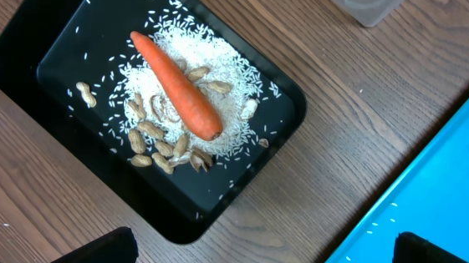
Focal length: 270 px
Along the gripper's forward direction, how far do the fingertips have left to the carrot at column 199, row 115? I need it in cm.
15.4 cm
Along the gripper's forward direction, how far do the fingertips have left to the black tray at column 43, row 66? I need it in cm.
22.5 cm
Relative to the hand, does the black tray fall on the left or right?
Left
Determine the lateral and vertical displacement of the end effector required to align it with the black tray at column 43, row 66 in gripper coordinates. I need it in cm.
Left: 23.9 cm; up: 2.3 cm
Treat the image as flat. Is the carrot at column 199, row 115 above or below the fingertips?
Above
